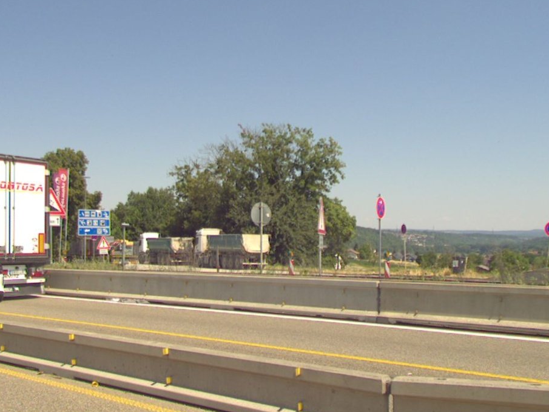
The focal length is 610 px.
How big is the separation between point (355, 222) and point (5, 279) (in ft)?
190

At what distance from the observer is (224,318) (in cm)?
1357

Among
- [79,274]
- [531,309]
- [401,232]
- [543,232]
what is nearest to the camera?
[531,309]

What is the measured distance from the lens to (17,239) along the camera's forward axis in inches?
626

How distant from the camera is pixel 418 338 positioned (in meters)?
10.8

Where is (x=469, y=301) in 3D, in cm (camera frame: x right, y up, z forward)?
(348, -167, 1111)

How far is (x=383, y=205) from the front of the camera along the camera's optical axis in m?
17.3

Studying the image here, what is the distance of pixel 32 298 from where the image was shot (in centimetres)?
1141

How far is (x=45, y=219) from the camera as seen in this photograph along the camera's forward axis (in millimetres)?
16631

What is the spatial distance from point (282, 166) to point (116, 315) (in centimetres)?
4960

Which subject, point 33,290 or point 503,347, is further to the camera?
point 33,290

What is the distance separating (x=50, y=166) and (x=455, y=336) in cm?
1184

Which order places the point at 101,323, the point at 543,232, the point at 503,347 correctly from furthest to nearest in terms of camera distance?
the point at 543,232 → the point at 101,323 → the point at 503,347

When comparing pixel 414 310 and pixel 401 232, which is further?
pixel 401 232

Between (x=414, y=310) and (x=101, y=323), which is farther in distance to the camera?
(x=101, y=323)

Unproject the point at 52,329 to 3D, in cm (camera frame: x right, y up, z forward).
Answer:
(-428, -230, 1128)

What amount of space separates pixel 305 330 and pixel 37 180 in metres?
9.18

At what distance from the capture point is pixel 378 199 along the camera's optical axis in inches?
671

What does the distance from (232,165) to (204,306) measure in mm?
56308

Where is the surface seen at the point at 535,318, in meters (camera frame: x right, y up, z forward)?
(4.37, -1.84, 10.47)

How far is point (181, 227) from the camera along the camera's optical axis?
69682 millimetres

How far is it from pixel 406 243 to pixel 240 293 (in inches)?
971

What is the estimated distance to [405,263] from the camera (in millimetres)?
12761
